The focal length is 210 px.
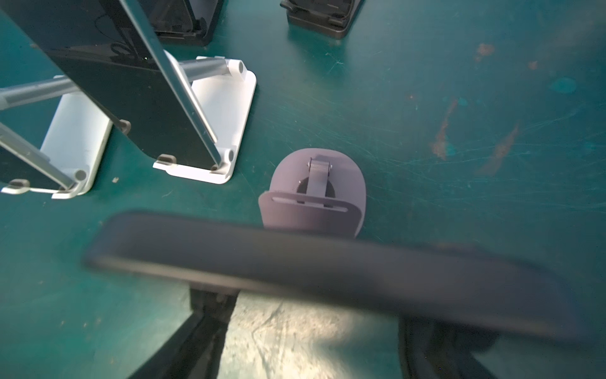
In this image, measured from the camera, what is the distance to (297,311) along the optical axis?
163 millimetres

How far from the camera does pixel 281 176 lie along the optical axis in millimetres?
192

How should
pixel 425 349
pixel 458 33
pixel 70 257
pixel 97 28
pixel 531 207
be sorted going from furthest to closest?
pixel 458 33, pixel 70 257, pixel 531 207, pixel 97 28, pixel 425 349

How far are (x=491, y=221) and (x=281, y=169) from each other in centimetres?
17.5

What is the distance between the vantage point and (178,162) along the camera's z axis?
186mm

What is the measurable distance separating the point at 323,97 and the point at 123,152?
0.208m

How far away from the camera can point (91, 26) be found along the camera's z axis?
96mm

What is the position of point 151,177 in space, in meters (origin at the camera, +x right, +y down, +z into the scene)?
(-0.145, -0.005, 0.205)

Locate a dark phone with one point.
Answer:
[328, 263]

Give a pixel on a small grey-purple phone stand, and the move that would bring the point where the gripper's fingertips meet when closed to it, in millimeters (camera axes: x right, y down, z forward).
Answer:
(347, 184), offset (39, -50, 89)

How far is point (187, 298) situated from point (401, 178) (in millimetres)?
201

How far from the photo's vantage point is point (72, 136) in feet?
0.706

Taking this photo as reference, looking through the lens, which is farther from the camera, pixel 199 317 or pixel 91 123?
pixel 91 123

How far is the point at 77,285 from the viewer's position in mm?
185

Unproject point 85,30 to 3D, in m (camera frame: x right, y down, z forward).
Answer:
(-0.101, -0.066, 0.099)

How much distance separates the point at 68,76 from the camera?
12.5 centimetres

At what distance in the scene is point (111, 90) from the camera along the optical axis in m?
0.127

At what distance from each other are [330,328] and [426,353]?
0.099 meters

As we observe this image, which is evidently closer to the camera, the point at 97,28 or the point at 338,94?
the point at 97,28
